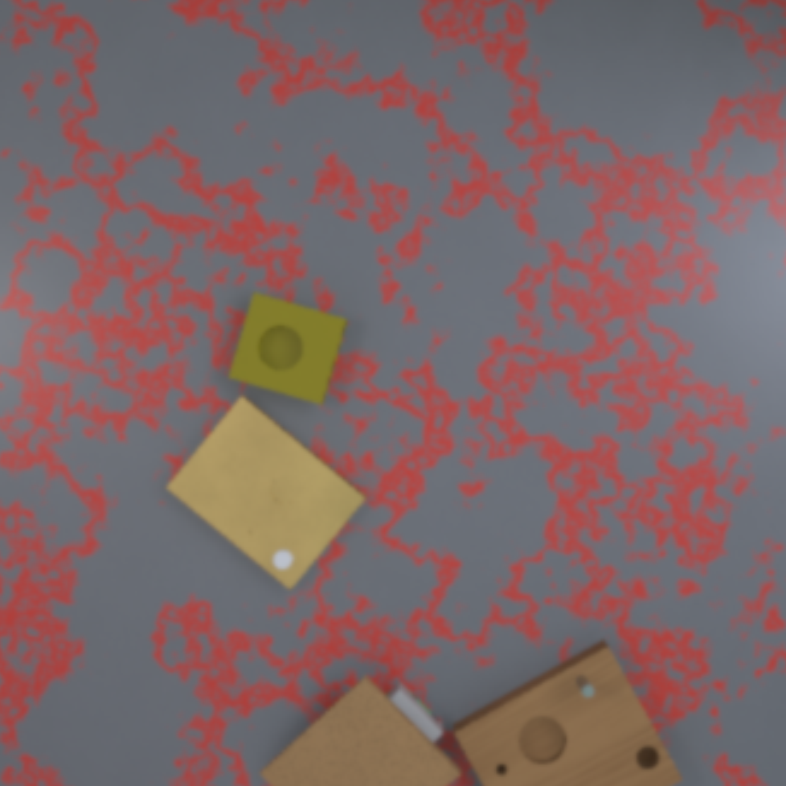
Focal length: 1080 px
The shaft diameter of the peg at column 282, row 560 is 15 mm.
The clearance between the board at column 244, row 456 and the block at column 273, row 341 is 11 mm.
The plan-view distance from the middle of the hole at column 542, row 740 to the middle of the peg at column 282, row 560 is 250 mm.
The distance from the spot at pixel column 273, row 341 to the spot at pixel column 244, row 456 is 96 mm.
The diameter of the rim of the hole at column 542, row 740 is 38 mm.
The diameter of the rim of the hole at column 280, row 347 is 36 mm.
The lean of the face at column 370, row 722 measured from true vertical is 74 degrees.
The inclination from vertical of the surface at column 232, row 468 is 90 degrees.
